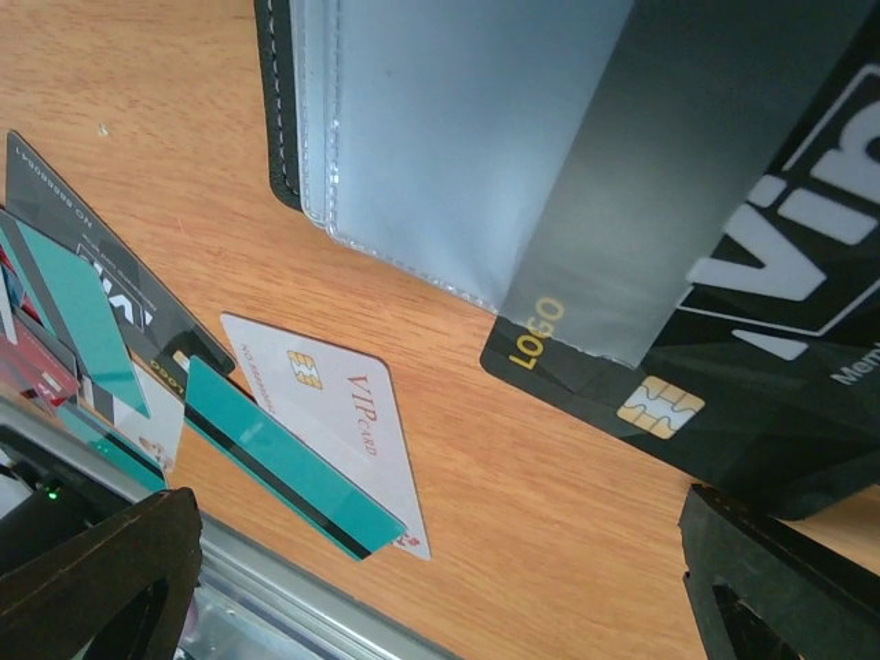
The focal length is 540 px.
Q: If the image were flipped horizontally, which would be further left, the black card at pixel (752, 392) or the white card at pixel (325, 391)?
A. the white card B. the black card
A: B
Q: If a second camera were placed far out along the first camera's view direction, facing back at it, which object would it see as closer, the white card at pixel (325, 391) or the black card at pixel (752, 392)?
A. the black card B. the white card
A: B
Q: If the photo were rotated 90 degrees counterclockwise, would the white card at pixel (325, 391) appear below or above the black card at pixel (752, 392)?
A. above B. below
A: B
